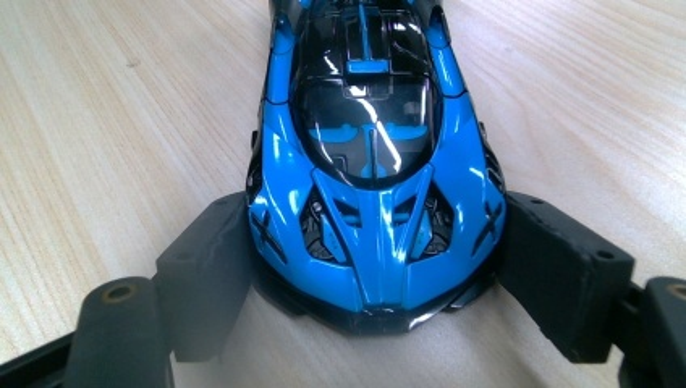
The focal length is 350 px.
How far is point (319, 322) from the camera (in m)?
0.097
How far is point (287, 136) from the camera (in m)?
0.087
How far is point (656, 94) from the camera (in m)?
0.137
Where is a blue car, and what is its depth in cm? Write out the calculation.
Position in the image: (374, 185)
Opposite edges: (249, 166), (497, 166)
Apparent size = 497 - 249 = 248 px
Physical size ≈ 6.0 cm
Distance from the camera = focal length × physical size / apparent size = 350 × 6.0 / 248 = 8.5 cm
